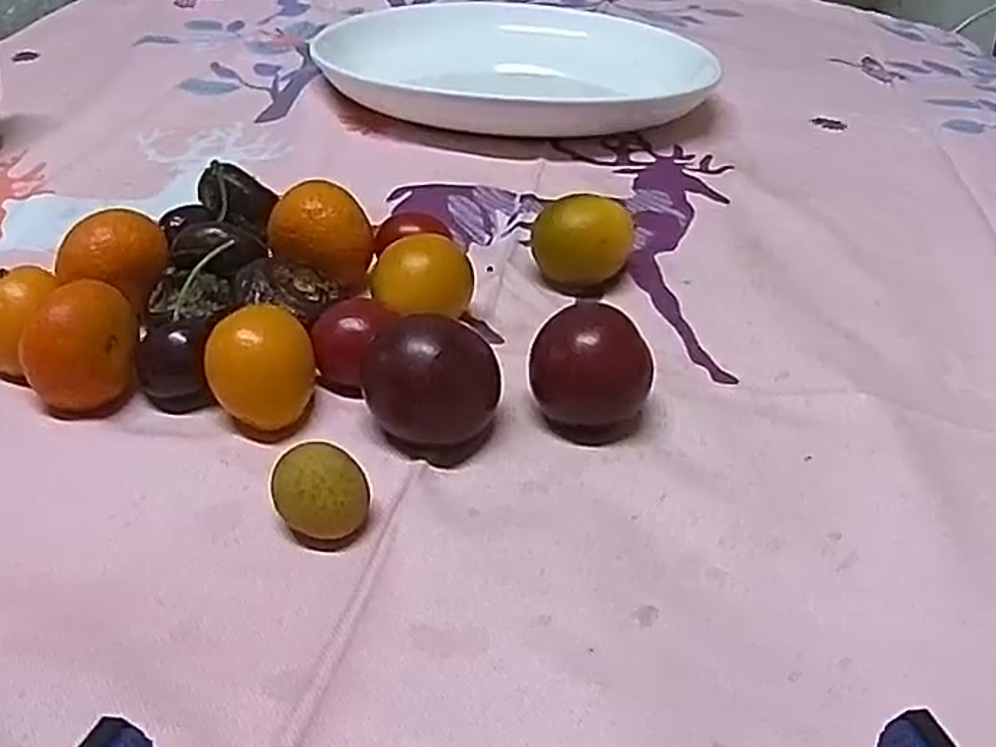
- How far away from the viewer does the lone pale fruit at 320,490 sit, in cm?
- around 23.1 cm
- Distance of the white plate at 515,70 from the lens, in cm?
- around 56.0 cm
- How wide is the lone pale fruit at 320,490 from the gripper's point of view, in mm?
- around 30 mm
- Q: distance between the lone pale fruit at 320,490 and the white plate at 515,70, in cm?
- around 43.4 cm
